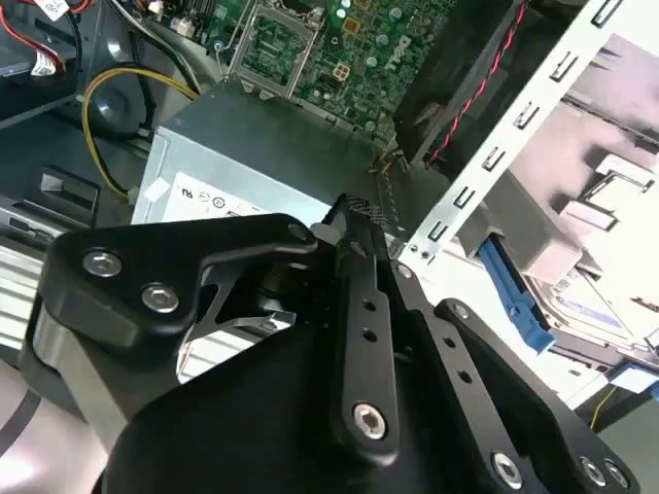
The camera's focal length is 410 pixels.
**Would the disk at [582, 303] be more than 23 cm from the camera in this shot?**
yes

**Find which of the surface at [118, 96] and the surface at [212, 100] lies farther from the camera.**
the surface at [118, 96]

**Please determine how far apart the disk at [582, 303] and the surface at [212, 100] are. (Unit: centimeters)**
roughly 30.4 cm

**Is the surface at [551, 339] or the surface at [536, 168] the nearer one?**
the surface at [551, 339]

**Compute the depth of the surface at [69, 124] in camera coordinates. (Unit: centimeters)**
roughly 33.5 cm

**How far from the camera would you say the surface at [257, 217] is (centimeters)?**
roughly 11.2 cm

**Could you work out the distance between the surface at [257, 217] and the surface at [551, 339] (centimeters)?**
roughly 22.6 cm

